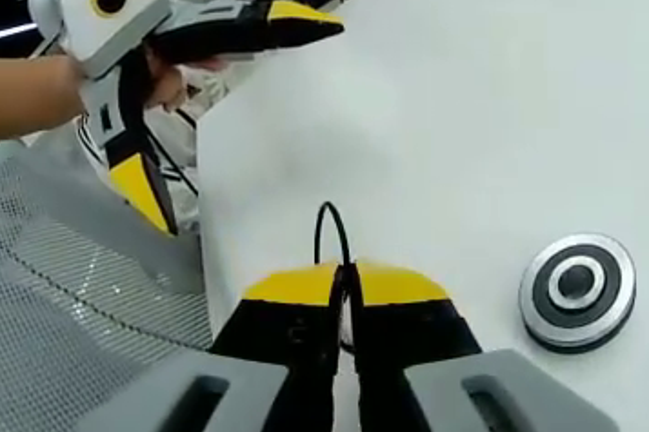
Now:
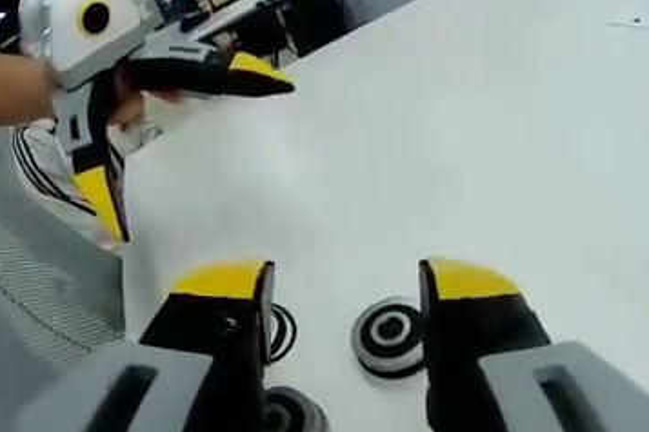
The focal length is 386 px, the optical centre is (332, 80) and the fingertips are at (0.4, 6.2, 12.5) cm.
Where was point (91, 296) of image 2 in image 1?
[167, 279]
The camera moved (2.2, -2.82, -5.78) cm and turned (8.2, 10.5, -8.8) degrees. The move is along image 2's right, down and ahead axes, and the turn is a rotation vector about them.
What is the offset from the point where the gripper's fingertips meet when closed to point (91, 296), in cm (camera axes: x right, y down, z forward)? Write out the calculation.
In image 1: (167, 279)
Lens distortion: too large to triangulate
Depth ≈ 23.8 cm
Right of the camera ≈ -20.2 cm
Down from the camera ≈ 18.1 cm
From the fingertips = (right, down, depth) - fingertips = (-20.2, 18.1, 23.8) - (0.4, 6.2, 12.5) = (-20.6, 11.9, 11.3) cm
Would the fingertips close on that exact spot? no
